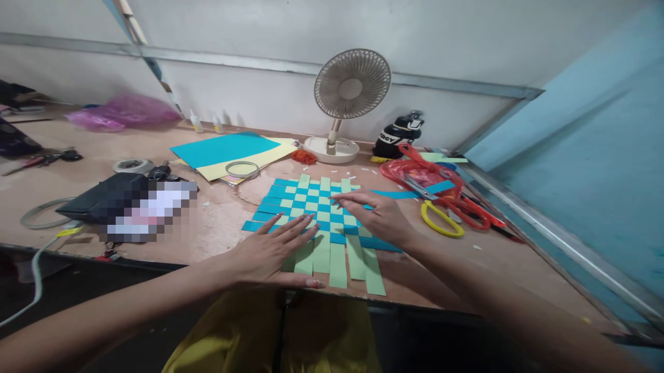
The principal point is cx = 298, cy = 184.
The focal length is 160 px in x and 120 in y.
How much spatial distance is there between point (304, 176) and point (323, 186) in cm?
6.6

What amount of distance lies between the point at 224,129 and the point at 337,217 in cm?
64.0

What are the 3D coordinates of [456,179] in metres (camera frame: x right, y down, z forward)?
(0.413, -0.017, 0.424)

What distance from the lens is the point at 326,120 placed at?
23.64 inches

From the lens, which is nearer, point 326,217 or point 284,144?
point 326,217

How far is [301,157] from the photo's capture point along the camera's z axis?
19.74 inches

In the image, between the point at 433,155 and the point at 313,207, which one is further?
the point at 433,155

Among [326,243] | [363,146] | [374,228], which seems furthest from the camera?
[363,146]

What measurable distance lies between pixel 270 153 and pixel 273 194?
0.209 m

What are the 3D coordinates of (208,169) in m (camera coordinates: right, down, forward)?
(-0.238, -0.054, 0.426)

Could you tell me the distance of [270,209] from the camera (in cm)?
34.9

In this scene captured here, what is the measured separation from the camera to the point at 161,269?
0.745 ft

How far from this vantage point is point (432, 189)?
0.423 meters

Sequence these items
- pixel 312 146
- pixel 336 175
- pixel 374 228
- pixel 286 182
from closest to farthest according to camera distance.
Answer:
pixel 374 228 → pixel 286 182 → pixel 336 175 → pixel 312 146

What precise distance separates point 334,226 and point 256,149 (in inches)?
15.22

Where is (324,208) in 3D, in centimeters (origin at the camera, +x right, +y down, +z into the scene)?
(5.8, 7.1, 36.2)

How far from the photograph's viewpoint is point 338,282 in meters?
0.245

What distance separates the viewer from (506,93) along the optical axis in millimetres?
445

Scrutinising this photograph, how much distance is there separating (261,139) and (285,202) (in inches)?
14.60

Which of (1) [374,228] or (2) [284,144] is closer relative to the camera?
(1) [374,228]

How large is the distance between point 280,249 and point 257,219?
4.25 inches

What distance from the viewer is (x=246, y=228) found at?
306mm

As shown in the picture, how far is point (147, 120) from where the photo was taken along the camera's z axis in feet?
2.155
